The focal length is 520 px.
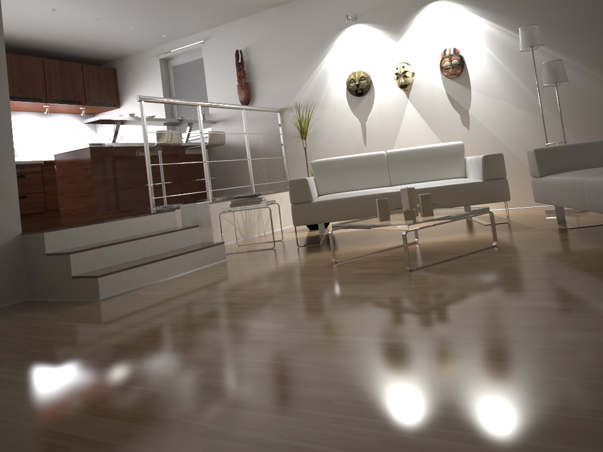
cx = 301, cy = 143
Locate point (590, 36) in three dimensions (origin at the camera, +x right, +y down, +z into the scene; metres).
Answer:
(2.71, -1.01, 4.84)

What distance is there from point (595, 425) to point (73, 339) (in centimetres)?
205

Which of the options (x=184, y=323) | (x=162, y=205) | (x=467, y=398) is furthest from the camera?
(x=162, y=205)

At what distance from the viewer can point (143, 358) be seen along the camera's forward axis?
189cm

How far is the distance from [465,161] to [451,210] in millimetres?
1566

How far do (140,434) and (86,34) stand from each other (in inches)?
250

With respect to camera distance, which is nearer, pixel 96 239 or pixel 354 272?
pixel 354 272

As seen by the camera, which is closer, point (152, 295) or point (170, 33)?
point (152, 295)

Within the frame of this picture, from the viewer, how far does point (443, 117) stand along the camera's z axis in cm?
555

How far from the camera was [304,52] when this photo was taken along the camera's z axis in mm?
6420

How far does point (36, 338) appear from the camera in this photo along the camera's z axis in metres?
2.38

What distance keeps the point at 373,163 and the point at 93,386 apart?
355 centimetres

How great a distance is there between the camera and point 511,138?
17.1ft

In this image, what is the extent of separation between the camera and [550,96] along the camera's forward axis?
5.01 m

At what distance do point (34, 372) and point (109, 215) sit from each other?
3405 millimetres

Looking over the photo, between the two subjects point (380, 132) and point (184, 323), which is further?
point (380, 132)

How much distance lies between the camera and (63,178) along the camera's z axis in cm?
580

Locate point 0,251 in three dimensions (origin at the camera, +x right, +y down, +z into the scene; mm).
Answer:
(-1977, 706, 3384)

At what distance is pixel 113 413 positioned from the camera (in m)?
1.43

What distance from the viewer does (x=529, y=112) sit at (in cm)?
511

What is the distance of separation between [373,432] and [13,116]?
7532mm

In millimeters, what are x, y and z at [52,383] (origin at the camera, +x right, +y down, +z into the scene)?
(-838, 809, 1738)

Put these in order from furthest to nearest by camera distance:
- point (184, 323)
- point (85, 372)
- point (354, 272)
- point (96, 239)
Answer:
point (96, 239), point (354, 272), point (184, 323), point (85, 372)
